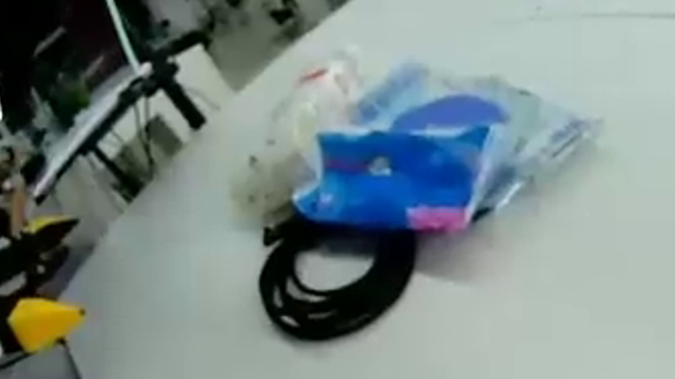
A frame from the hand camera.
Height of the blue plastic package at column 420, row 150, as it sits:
0.05 m
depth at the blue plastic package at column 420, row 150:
0.26 m
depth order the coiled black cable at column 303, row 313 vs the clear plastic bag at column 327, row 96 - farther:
the clear plastic bag
